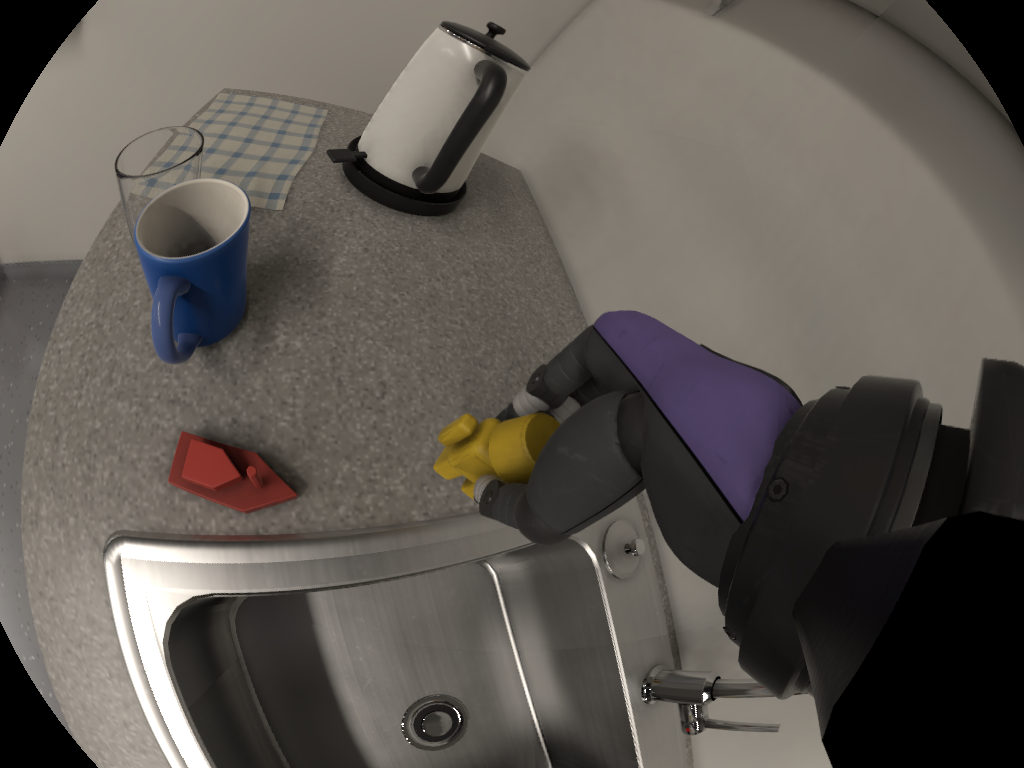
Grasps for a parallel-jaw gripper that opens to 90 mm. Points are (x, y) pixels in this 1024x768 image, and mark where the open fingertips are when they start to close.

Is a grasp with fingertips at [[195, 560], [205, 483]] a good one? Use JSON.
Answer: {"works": false, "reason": "finger_hits_object"}

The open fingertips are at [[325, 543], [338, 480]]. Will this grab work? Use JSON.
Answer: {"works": false, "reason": "misses"}

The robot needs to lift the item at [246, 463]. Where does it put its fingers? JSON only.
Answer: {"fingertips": [[155, 485], [287, 457]]}

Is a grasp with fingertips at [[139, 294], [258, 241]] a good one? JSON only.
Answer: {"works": true}

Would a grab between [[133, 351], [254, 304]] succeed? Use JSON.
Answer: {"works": false, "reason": "off_balance"}

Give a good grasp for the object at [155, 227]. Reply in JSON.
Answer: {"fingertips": [[136, 287], [258, 246]]}

